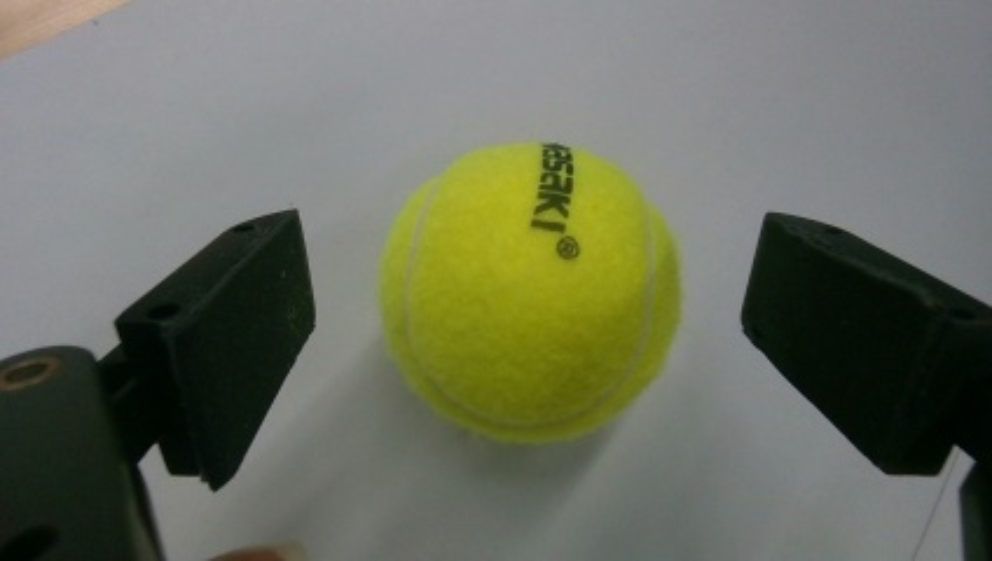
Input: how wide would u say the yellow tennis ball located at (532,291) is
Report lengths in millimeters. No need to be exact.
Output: ~61 mm
